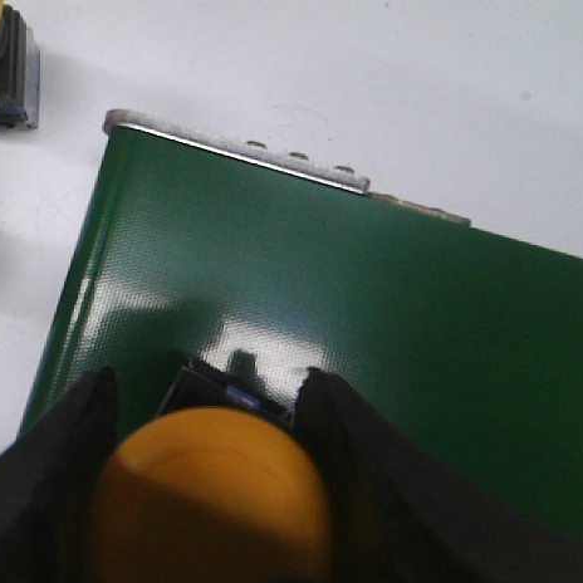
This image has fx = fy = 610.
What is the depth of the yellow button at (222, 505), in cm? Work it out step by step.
Real span ≈ 3.8 cm
Endpoints: (93, 505), (327, 505)
Span in the image = 327 - 93 = 234 px
Depth = focal length × real span / span in the image = 610 × 3.8 / 234 = 9.9 cm
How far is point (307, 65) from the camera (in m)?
0.261
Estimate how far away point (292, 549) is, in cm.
9.4
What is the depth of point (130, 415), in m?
0.174
